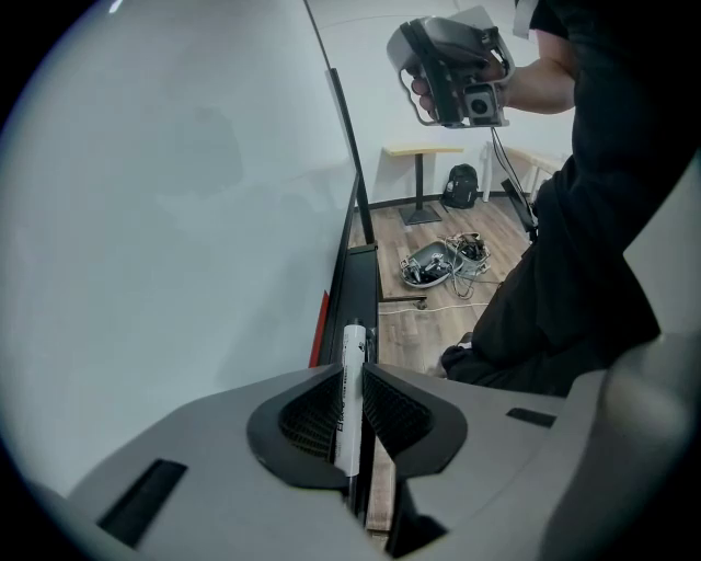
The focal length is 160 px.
Please report the distance between the lens and pixel (244,379). Use cm. Answer: About 7 centimeters from the camera.
Find a wooden floor and give the pixel. Answer: (439,328)
